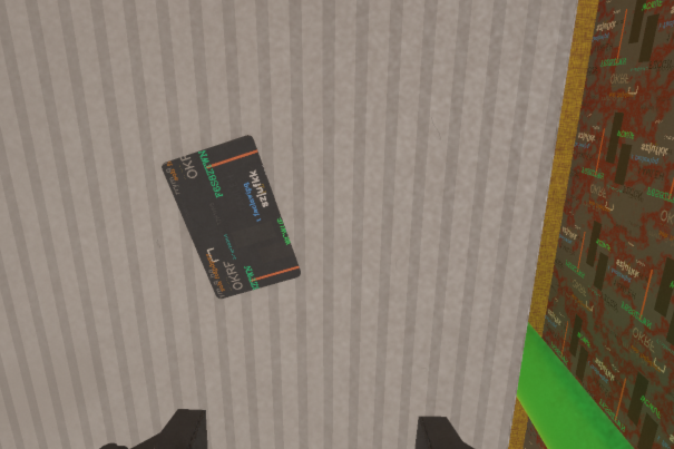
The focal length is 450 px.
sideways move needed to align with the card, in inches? left: 1.9 inches
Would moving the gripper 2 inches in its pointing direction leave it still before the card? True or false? true
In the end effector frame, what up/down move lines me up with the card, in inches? up: 1.7 inches
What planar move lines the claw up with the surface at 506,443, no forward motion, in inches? right: 5.0 inches, down: 4.4 inches
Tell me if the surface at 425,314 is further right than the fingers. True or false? true
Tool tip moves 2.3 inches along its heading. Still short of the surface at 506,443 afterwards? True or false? true
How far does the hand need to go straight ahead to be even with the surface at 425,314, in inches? 4.9 inches
